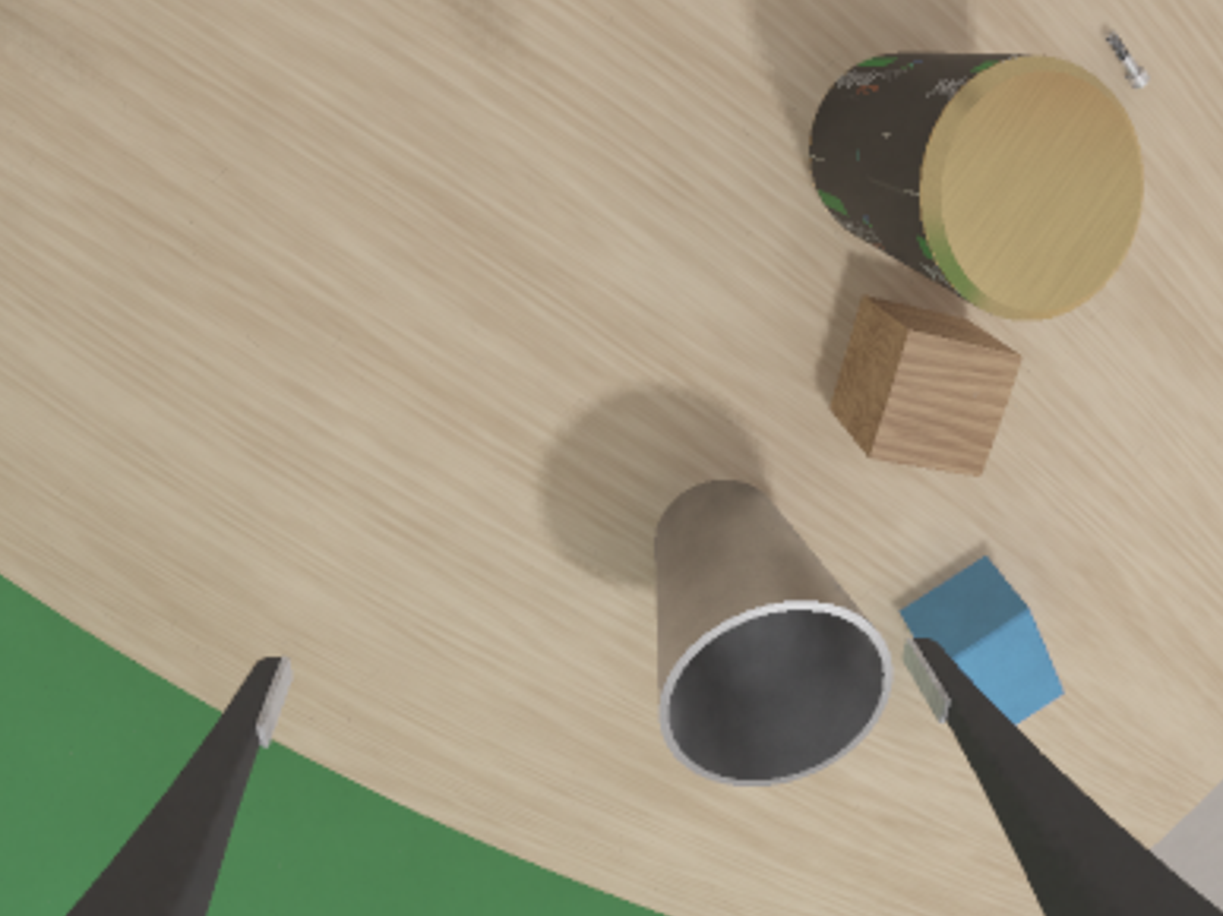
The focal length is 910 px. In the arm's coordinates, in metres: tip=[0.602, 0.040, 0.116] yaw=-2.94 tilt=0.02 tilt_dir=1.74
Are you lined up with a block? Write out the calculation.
Block: pixel (924, 386)
Going straight down, the gripper lands at: (562, 312)
Error right in the image ≈ 0.125 m
Error up in the image ≈ -0.013 m
Image right, in the arm's axes = (cos(yaw), sin(yaw)) = (cos(-2.94), sin(-2.94)) = (-0.980, -0.200)
Image up, in the arm's axes = (-sin(yaw), cos(yaw)) = (0.200, -0.980)
Move = error right × image right + error up × image up = 0.125 × (-0.980, -0.200) + (-0.013) × (0.200, -0.980) = (-0.125, -0.012) m
New position = tip + move = (0.602, 0.040) + (-0.125, -0.012) = (0.477, 0.028) m
Length of the move = √((-0.125)² + (-0.012)²) = 0.126 m
Lined up (within 0.02 m)? 0.126 ≥ 0.02, so no
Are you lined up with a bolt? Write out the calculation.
Bolt: pixel (1126, 61)
Going straight down, the gripper lands at: (562, 312)
Error right in the image ≈ 0.226 m
Error up in the image ≈ 0.110 m
Image right, in the arm's axes = (cos(yaw), sin(yaw)) = (cos(-2.94), sin(-2.94)) = (-0.980, -0.200)
Image up, in the arm's axes = (-sin(yaw), cos(yaw)) = (0.200, -0.980)
Move = error right × image right + error up × image up = 0.226 × (-0.980, -0.200) + 0.110 × (0.200, -0.980) = (-0.199, -0.153) m
New position = tip + move = (0.602, 0.040) + (-0.199, -0.153) = (0.403, -0.113) m
Length of the move = √((-0.199)² + (-0.153)²) = 0.251 m
Lined up (within 0.02 m)? 0.251 ≥ 0.02, so no
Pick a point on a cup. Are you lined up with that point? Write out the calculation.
Cup: pixel (763, 668)
Going straight down, the gripper lands at: (562, 312)
Error right in the image ≈ 0.075 m
Error up in the image ≈ -0.124 m
Image right, in the arm's axes = (cos(yaw), sin(yaw)) = (cos(-2.94), sin(-2.94)) = (-0.980, -0.200)
Image up, in the arm's axes = (-sin(yaw), cos(yaw)) = (0.200, -0.980)
Move = error right × image right + error up × image up = 0.075 × (-0.980, -0.200) + (-0.124) × (0.200, -0.980) = (-0.098, 0.107) m
New position = tip + move = (0.602, 0.040) + (-0.098, 0.107) = (0.504, 0.147) m
Length of the move = √((-0.098)² + 0.107²) = 0.145 m
Lined up (within 0.02 m)? 0.145 ≥ 0.02, so no
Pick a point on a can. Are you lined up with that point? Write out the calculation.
Can: pixel (984, 175)
Going straight down, the gripper lands at: (562, 312)
Error right in the image ≈ 0.106 m
Error up in the image ≈ 0.068 m
Image right, in the arm's axes = (cos(yaw), sin(yaw)) = (cos(-2.94), sin(-2.94)) = (-0.980, -0.200)
Image up, in the arm's axes = (-sin(yaw), cos(yaw)) = (0.200, -0.980)
Move = error right × image right + error up × image up = 0.106 × (-0.980, -0.200) + 0.068 × (0.200, -0.980) = (-0.090, -0.088) m
New position = tip + move = (0.602, 0.040) + (-0.090, -0.088) = (0.512, -0.048) m
Length of the move = √((-0.090)² + (-0.088)²) = 0.126 m
Lined up (within 0.02 m)? 0.126 ≥ 0.02, so no
